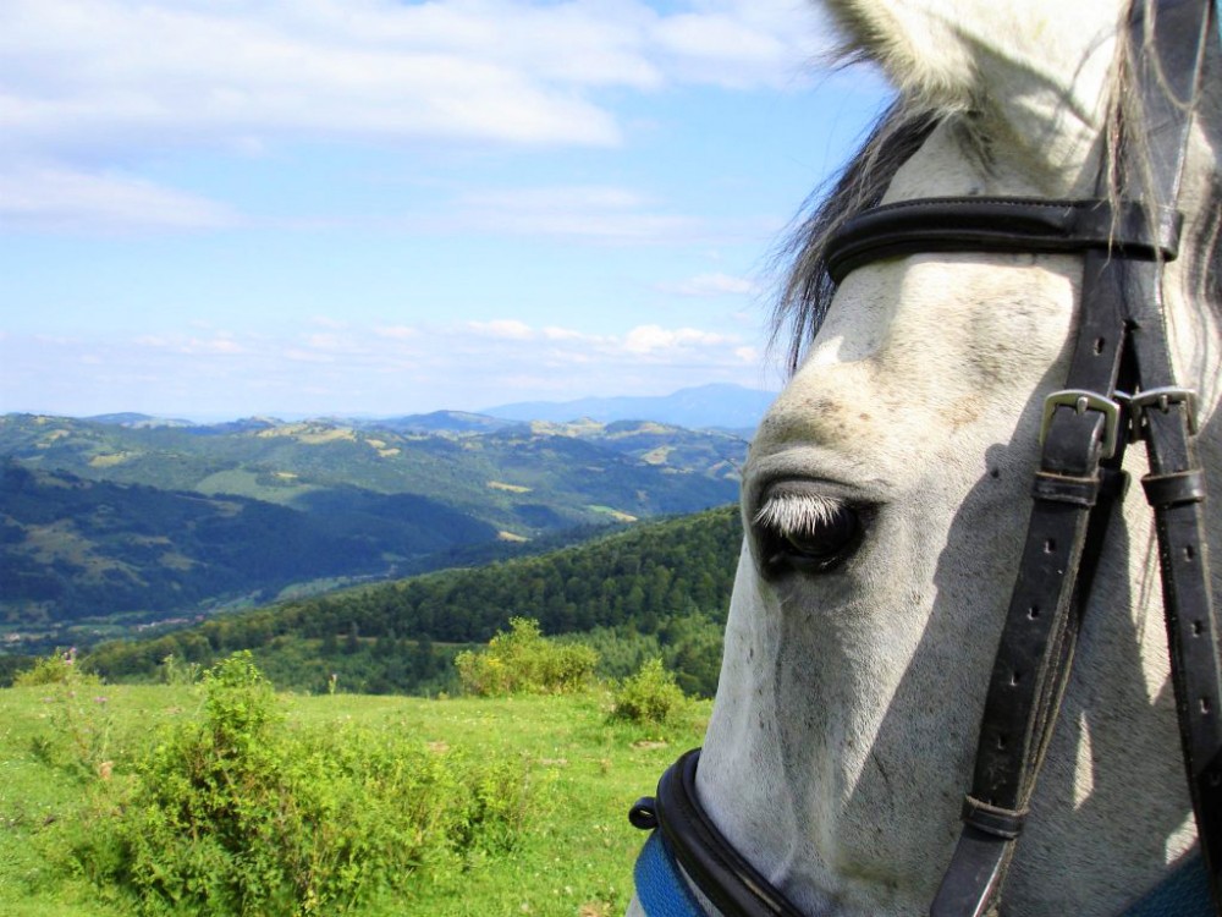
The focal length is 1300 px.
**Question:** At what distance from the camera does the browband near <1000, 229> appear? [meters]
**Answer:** about 0.608 m

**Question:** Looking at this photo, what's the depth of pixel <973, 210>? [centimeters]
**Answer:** about 61.1 cm

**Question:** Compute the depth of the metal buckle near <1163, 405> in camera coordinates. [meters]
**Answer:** about 0.551 m

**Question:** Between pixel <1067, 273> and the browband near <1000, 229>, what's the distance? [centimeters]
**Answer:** about 3.7 cm

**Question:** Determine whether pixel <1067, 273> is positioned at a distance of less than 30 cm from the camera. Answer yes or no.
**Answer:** no

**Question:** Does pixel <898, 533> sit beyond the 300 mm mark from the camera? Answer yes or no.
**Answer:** yes

